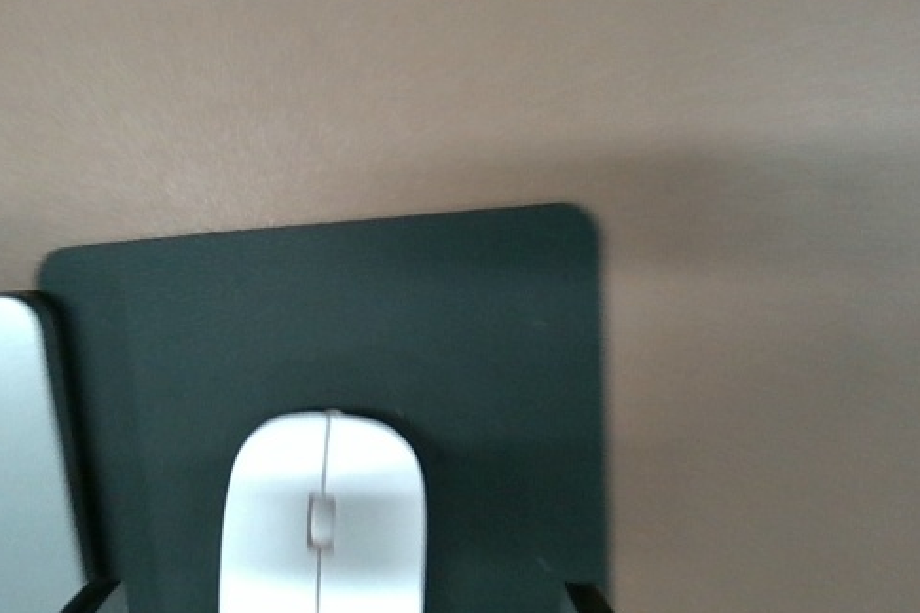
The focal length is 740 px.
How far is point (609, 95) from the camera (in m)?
0.19
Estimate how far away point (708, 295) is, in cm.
19.8
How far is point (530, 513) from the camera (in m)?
0.21
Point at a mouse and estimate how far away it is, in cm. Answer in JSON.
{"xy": [325, 585], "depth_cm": 20.5}
